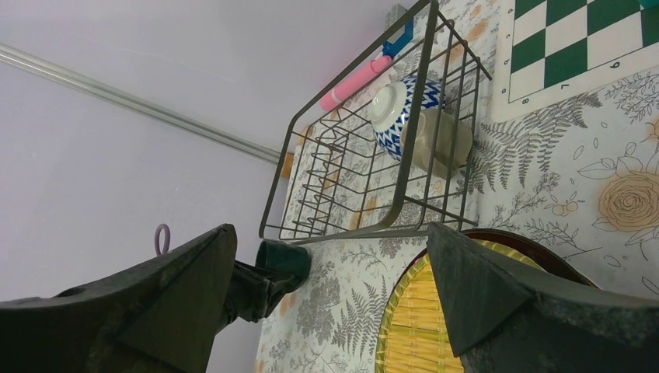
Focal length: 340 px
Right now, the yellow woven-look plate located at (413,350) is 17.8 cm from the gripper tips.
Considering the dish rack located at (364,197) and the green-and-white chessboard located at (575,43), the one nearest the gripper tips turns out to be the green-and-white chessboard.
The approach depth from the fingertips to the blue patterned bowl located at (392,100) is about 26.6 cm.
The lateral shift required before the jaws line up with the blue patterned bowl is 7.3 cm right.
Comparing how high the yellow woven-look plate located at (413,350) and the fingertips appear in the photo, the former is lower.
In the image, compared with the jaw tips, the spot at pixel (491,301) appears lower.
